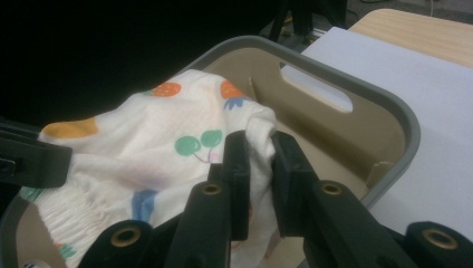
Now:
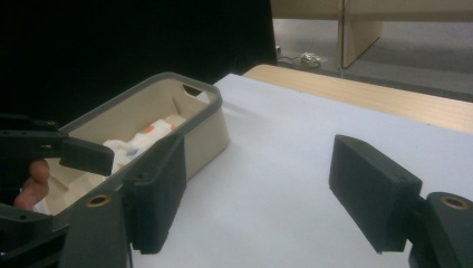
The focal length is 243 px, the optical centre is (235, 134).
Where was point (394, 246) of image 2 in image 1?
on the gripper
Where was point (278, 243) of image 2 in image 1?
out of view
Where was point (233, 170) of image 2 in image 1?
out of view
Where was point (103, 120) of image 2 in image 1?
hidden
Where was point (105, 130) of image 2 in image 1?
hidden
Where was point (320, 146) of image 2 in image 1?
out of view
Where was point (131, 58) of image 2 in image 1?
out of view
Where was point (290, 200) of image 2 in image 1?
out of view
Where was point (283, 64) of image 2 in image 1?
out of view
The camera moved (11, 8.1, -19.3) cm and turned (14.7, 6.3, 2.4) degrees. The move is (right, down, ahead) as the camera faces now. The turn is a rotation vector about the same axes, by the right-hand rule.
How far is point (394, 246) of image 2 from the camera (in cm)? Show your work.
In image 1: it moves with the camera, so can't triangulate
Depth ≈ 7.1 cm
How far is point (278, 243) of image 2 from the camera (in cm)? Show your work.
In image 1: out of view, so can't triangulate
Depth ≈ 25.0 cm
